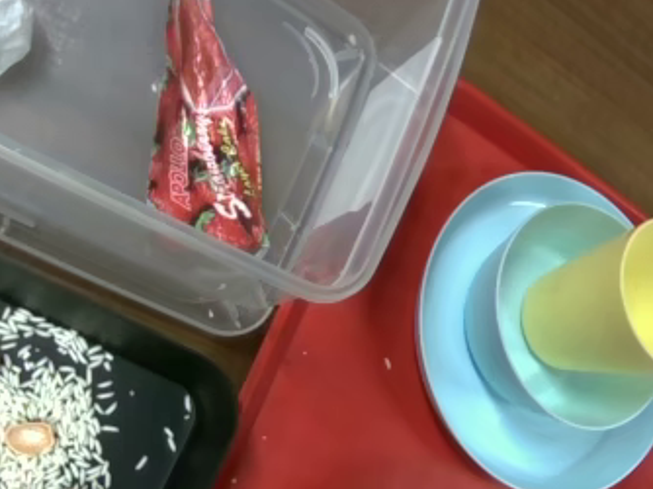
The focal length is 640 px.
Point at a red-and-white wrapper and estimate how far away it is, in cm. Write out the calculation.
Location: (206, 133)
Opposite edges: (159, 113), (257, 113)
Size in the image = 257 - 159 = 98 px
Real size ≈ 4.5 cm
Distance from the camera = focal length × real size / size in the image = 640 × 4.5 / 98 = 29.4 cm
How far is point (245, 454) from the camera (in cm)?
29.7
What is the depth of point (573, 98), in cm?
42.5
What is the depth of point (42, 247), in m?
0.27
